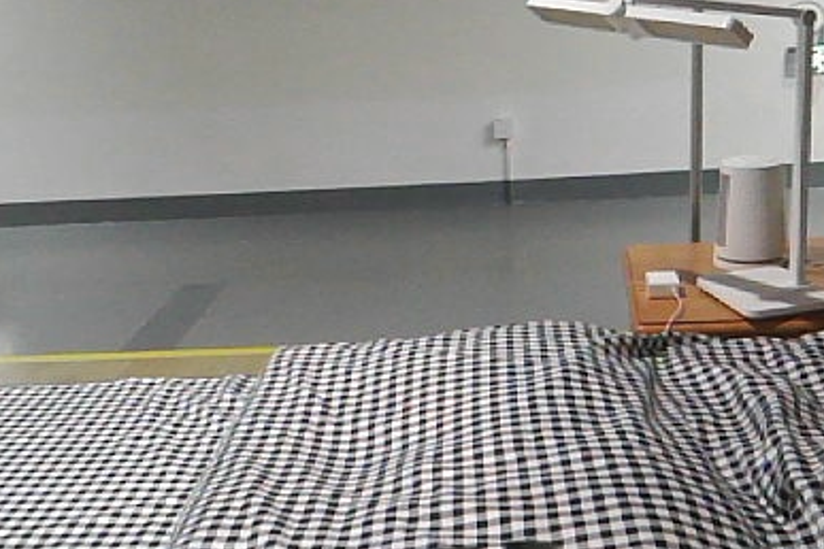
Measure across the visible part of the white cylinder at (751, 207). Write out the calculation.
True size ≈ 18.6 cm
Edge pixels: (750, 263), (753, 156)
Size in pixels = √((753 - 750)² + (263 - 156)²) = 107 px
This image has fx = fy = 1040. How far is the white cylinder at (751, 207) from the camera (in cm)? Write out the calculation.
Depth = focal length · true size / size in pixels = 1040 · 18.6 / 107 = 180.8 cm
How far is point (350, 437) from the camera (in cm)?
117.0
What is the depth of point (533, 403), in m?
1.151
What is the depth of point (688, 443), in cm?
110.2
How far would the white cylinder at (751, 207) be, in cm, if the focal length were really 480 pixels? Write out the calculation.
Depth = focal length · true size / size in pixels = 480 · 18.6 / 107 = 83.4 cm
